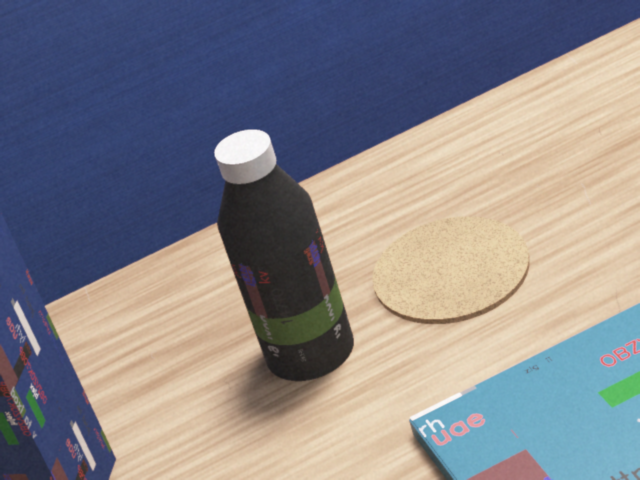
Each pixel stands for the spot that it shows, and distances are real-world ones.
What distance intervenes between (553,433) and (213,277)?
0.908 ft

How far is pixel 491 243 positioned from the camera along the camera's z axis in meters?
0.891

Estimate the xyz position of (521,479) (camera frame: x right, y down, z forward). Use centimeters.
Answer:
(9.9, 11.8, 72.7)

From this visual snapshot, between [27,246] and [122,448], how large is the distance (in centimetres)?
36.9

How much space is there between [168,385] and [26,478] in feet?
0.432

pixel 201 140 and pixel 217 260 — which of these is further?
pixel 201 140

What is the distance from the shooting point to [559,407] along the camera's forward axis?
0.759m

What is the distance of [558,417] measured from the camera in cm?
75.4

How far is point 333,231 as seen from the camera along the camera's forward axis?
0.945 meters

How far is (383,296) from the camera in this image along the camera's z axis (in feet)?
2.875

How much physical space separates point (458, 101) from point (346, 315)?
474mm

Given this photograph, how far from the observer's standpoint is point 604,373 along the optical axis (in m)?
0.770

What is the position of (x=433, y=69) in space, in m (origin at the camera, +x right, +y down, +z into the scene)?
(0.096, -0.144, 1.251)

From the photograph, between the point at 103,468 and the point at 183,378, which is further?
the point at 183,378

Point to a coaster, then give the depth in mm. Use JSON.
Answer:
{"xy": [451, 270], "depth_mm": 880}

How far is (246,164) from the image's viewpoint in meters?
0.764

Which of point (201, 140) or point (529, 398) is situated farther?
point (201, 140)

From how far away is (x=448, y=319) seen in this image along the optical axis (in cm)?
84.8
